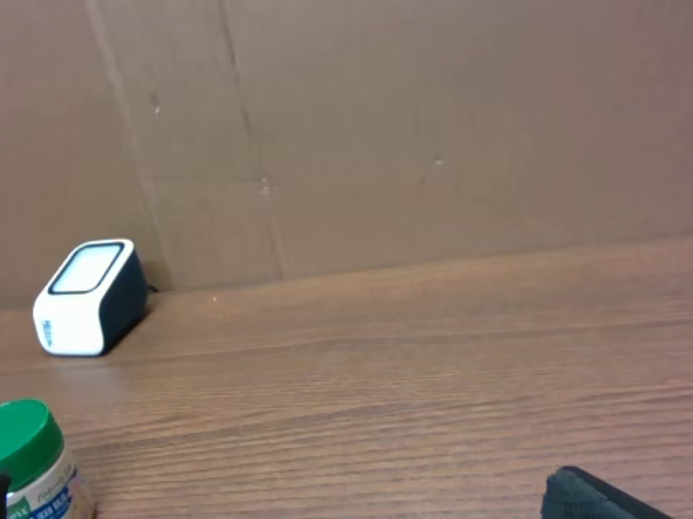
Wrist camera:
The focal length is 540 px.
- Suppose a depth sensor read the white barcode scanner as exactly as far away as the jar, and the reading for the jar was accurate. Was the reading for the white barcode scanner too high or too low?
- Too low
- If the camera pans right, will the white barcode scanner drift toward the middle of the frame?
- No
- If the gripper ignored the item closer to the image's top edge, which of the jar or the white barcode scanner would it pick?
- The jar
- If the wrist turned the camera toward the jar, would it be turning right or left?
- Left
- Would a student be correct in claiming the camera is closer to the white barcode scanner than to the jar?
- No
